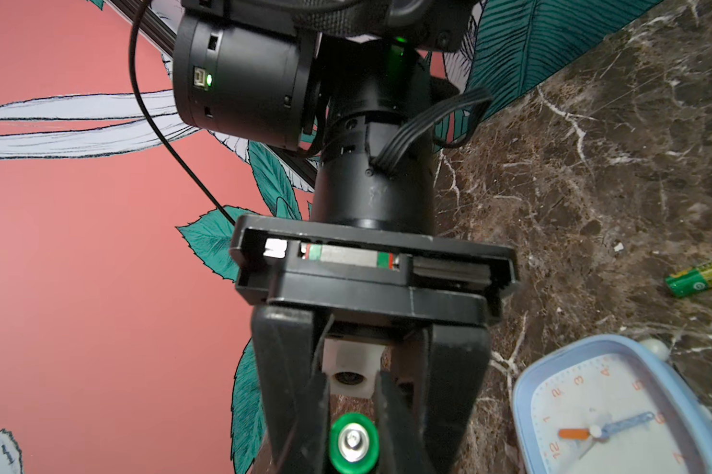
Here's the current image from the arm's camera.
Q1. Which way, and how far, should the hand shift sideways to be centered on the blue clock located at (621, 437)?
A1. right: 5.6 in

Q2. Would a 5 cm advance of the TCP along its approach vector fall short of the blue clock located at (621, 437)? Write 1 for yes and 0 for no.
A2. 0

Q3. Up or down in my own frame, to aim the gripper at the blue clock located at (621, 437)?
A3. down

